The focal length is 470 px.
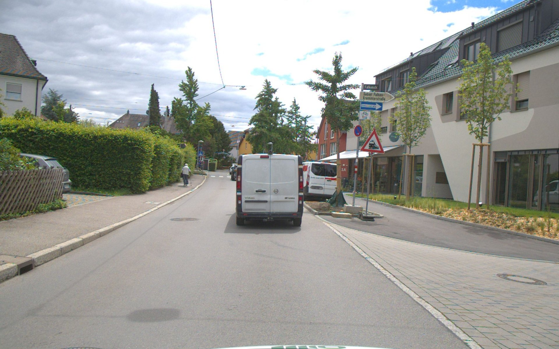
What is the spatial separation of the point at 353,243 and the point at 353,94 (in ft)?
36.6

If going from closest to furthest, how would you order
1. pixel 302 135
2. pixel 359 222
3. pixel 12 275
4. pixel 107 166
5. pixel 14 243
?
pixel 12 275 < pixel 14 243 < pixel 359 222 < pixel 107 166 < pixel 302 135

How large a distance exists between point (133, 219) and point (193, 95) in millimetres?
52376

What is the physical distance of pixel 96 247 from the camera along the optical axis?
9400mm

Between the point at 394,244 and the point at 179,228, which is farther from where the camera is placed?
the point at 179,228

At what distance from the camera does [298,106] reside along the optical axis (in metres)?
76.3

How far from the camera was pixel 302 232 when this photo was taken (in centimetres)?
1184

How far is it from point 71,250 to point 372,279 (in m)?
5.69

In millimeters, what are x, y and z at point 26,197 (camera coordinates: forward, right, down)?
(11423, -6261, 587)

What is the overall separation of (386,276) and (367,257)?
1.62m

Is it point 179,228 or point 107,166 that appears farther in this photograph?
point 107,166

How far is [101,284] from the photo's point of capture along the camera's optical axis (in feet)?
21.4

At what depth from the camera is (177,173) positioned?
34356mm

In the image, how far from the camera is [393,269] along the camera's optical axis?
7.70 metres

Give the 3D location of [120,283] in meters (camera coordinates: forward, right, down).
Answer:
(6.59, -2.29, 1.50)

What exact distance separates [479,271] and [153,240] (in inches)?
261

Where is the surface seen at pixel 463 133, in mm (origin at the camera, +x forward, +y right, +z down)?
(26644, 10171, -2055)

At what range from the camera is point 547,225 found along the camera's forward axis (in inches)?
595

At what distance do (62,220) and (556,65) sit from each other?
20069 mm

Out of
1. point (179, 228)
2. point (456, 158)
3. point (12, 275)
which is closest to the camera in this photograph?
point (12, 275)

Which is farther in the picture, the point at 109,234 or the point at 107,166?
the point at 107,166

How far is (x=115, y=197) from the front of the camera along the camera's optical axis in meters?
19.4

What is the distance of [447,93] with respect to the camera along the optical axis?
94.0 ft
